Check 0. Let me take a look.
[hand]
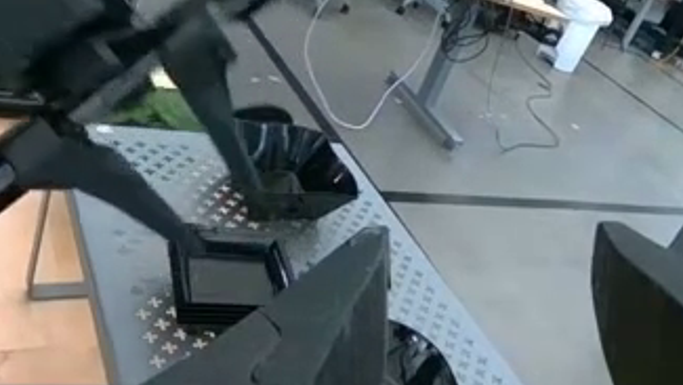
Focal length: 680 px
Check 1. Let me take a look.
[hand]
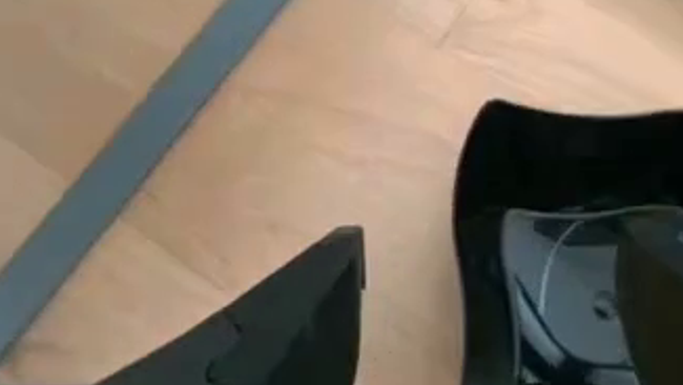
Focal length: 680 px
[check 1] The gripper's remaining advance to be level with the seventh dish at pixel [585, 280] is 0.057 m.
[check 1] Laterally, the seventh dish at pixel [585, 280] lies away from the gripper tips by 0.033 m right.
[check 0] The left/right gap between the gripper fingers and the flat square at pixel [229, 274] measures 0.114 m left.
